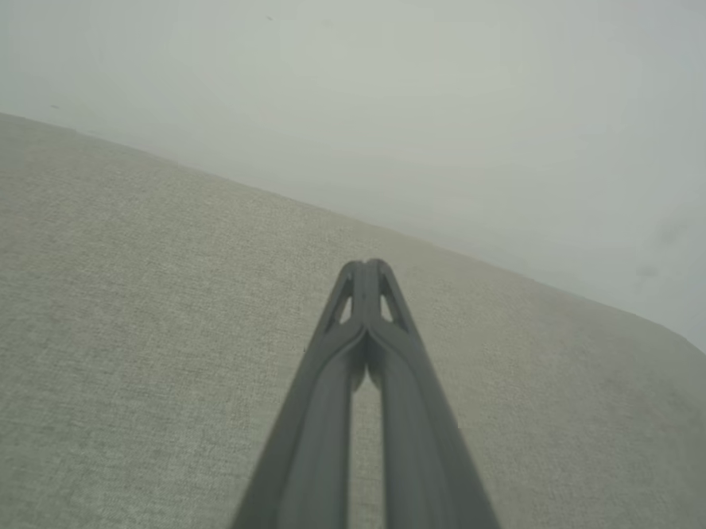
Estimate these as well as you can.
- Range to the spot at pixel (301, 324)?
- 11 in
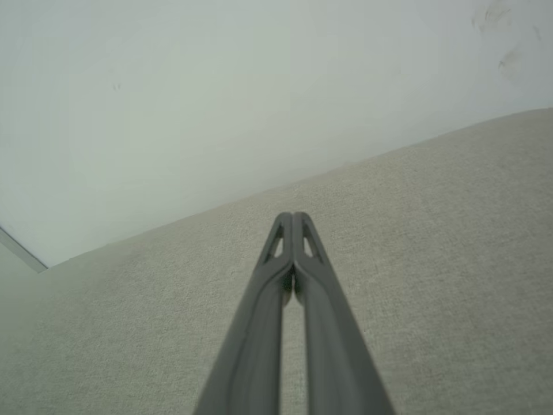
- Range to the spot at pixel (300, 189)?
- 17 in
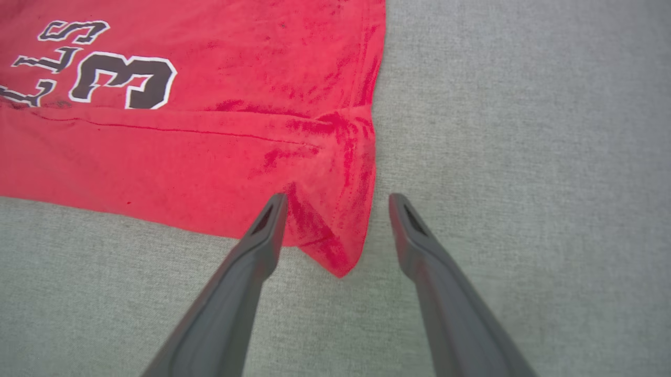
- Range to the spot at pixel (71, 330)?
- 6 in
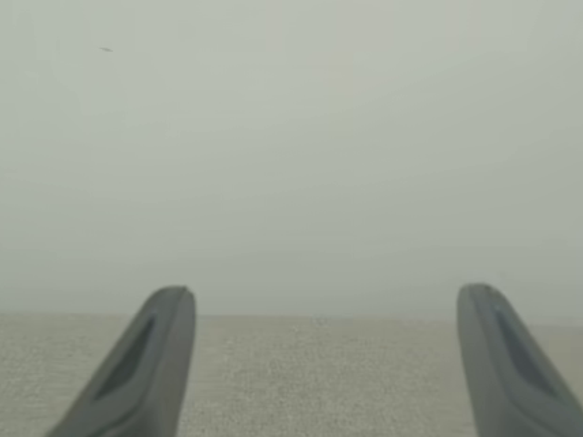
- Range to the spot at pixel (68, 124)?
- 25 in
